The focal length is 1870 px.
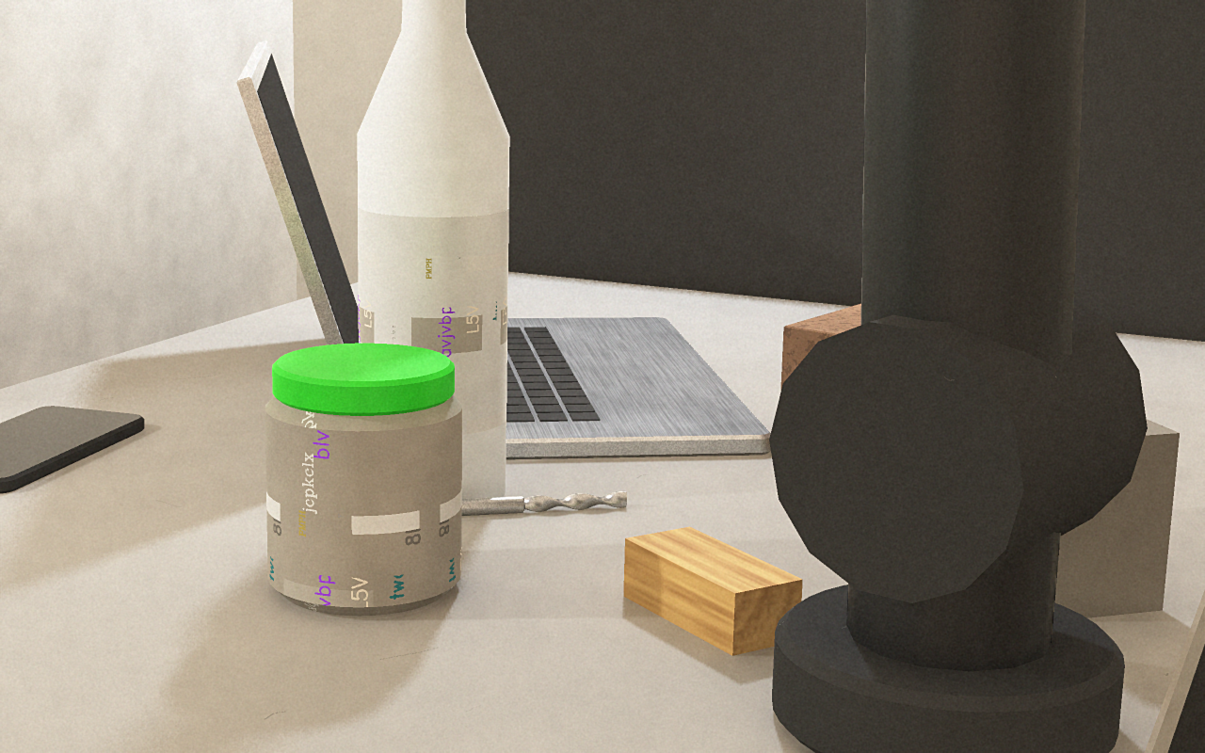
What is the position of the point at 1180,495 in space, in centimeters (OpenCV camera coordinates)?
(31.0, 6.4, 100.1)

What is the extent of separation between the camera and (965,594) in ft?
2.137

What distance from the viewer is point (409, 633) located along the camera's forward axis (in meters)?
0.776

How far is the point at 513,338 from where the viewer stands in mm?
1291

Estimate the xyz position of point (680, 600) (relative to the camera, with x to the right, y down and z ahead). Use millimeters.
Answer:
(33, 95, 789)

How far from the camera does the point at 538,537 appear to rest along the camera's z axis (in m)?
0.904

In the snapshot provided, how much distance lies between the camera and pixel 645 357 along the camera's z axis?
1247mm

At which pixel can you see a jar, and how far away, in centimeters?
(363, 478), 77.5 centimeters

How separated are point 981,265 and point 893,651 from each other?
143 millimetres

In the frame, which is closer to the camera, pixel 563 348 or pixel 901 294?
pixel 901 294

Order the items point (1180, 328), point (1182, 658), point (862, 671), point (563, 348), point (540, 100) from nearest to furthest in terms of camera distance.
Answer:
point (862, 671) → point (1182, 658) → point (563, 348) → point (1180, 328) → point (540, 100)

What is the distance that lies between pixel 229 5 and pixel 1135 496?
102.6cm

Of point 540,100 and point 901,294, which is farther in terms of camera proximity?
point 540,100

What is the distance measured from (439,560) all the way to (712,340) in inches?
23.24

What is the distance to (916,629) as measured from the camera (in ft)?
2.162

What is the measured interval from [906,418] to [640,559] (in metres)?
0.212

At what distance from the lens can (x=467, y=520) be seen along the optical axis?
0.928 m

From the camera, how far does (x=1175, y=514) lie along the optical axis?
3.172ft

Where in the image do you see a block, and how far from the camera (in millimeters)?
(709, 588), 769 millimeters
